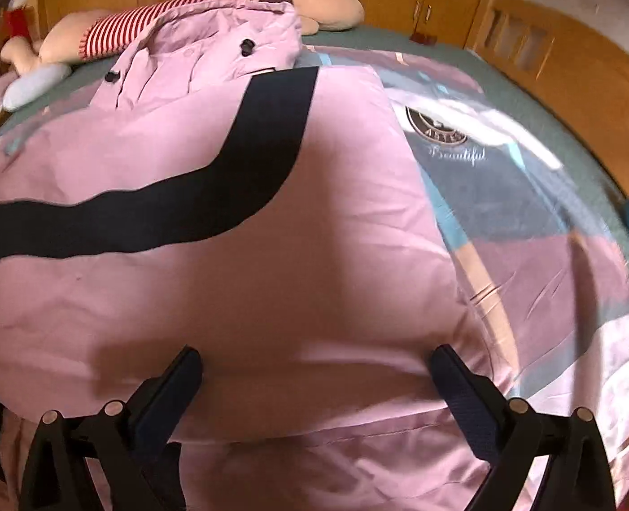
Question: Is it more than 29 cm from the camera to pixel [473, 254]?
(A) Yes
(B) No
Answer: (B)

